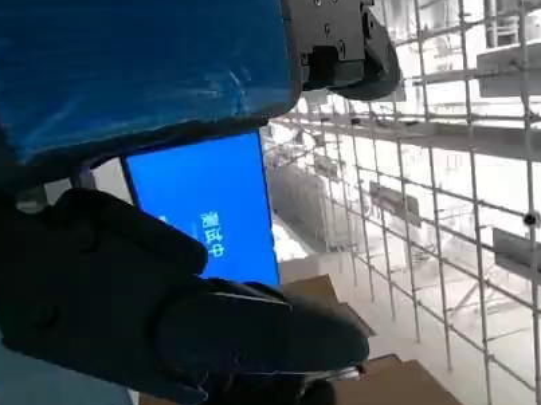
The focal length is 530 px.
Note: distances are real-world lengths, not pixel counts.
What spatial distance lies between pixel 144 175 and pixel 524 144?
2514mm

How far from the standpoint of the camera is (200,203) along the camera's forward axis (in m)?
1.442

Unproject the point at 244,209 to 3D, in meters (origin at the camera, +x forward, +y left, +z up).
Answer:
(1.472, 0.069, -0.021)

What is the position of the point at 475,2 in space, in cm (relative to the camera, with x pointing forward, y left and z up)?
(334.0, -132.9, 130.0)

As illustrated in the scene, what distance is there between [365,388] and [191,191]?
262.2 cm

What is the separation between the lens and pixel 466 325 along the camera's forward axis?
3929mm

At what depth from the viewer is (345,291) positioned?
534.2 centimetres

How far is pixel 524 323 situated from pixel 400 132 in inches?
72.32

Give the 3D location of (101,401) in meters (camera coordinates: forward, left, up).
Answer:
(1.128, 0.358, -0.424)

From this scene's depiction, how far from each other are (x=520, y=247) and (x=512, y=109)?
0.892 meters

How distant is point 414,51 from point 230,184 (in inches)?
125.20

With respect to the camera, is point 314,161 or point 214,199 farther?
point 314,161

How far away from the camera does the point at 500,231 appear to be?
3.473m

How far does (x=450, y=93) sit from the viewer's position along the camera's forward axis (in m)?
3.734

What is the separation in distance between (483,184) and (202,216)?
2745 mm

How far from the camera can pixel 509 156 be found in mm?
3191

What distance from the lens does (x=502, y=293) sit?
11.473 feet

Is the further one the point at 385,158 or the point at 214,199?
the point at 385,158

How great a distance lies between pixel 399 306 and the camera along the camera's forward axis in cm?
474.2

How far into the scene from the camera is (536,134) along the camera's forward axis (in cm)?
296.3
